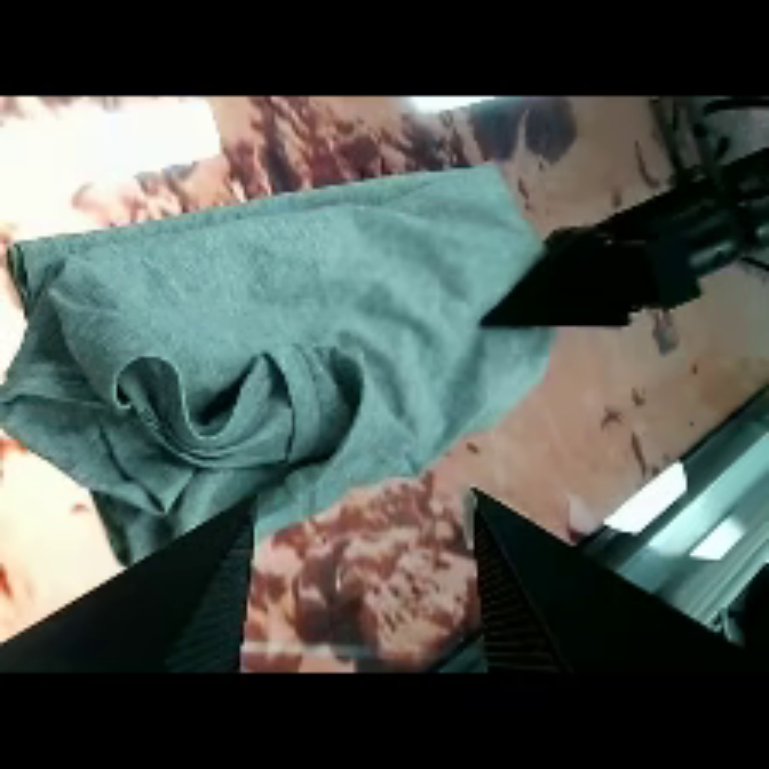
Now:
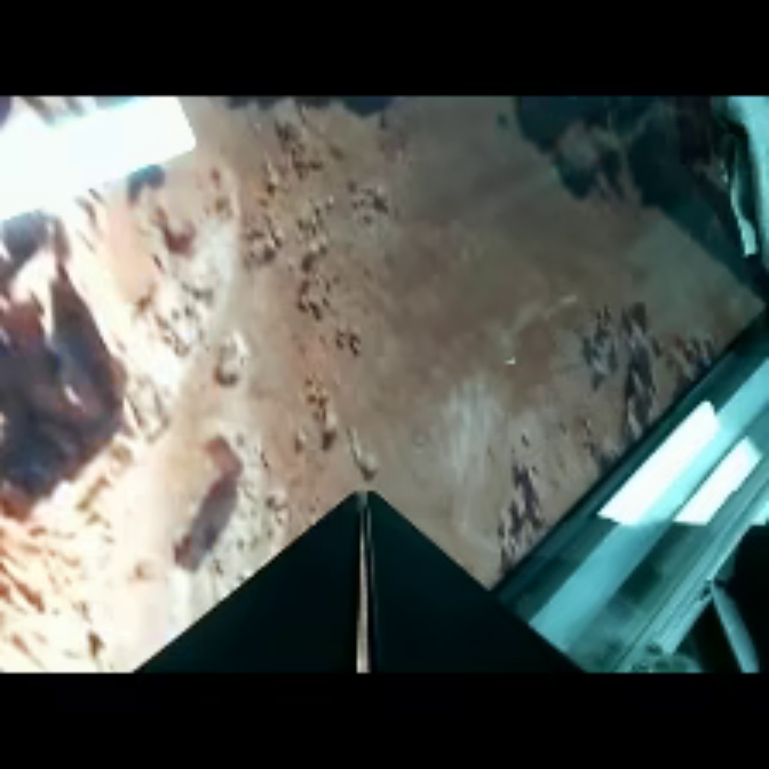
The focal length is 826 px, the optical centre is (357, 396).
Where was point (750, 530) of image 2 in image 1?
[764, 570]
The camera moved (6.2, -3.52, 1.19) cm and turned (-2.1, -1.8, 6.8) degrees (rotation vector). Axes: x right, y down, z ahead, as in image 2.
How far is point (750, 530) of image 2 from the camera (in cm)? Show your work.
Same point in image 1: (764, 570)
Lens distortion: small
Without the rotation = (764, 570) rotated by (2.1, 1.8, -6.8) degrees = (810, 490)
Parallax in x = 810 − 750 = 60 px
Pixels from centre = 810 − 357 = 453 px
Depth = (focal length × move right − pixels from centre × move ahead) ÷ parallax = (826 × 6.2 − 453 × 1.19) ÷ 60 = (5121.2 − 539.07) ÷ 60 = 4582.13 ÷ 60 = 76.4 cm
